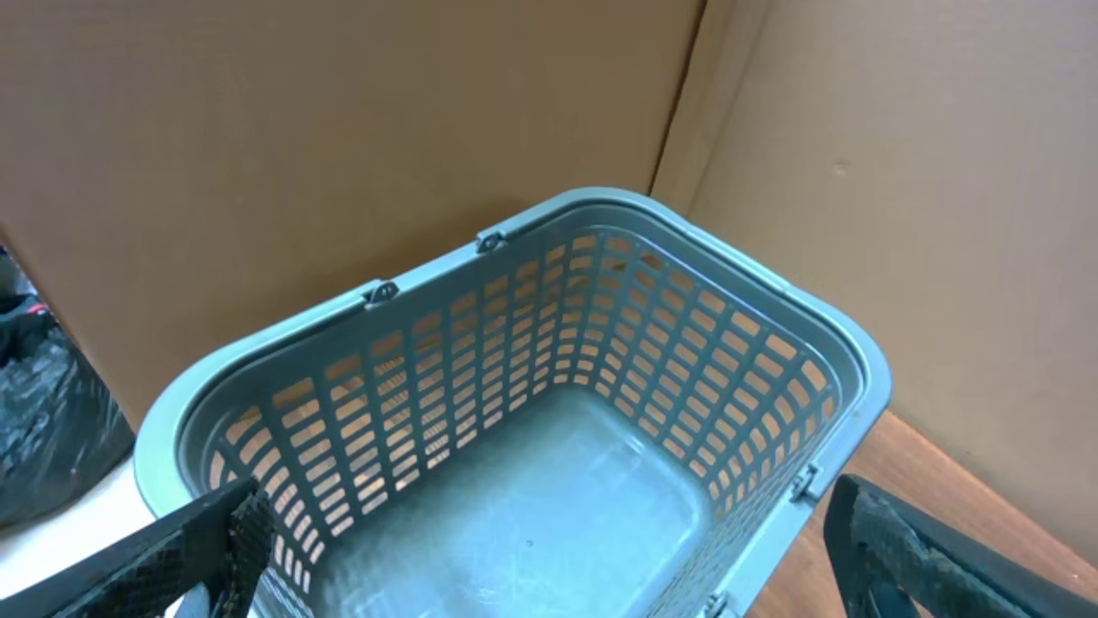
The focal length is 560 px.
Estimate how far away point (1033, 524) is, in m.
0.66
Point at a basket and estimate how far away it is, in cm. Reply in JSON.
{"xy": [755, 309], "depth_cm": 46.9}
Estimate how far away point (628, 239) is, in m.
0.53
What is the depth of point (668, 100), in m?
0.74
